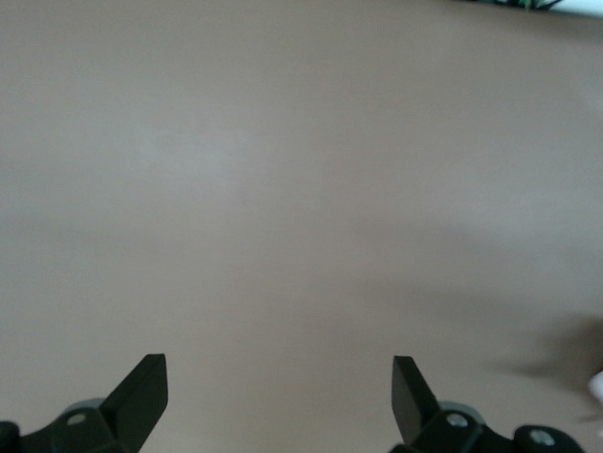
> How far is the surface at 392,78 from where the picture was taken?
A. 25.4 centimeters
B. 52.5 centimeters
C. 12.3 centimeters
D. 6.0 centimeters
B. 52.5 centimeters
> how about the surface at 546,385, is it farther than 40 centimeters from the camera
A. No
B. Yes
B. Yes
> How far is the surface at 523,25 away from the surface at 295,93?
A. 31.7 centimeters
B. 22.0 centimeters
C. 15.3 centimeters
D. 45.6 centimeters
A. 31.7 centimeters
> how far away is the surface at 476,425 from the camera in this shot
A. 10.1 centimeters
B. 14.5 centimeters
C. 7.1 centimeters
A. 10.1 centimeters
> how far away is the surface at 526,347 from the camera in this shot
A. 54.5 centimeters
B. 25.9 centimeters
A. 54.5 centimeters
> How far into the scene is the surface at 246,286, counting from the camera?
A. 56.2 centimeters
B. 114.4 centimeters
A. 56.2 centimeters
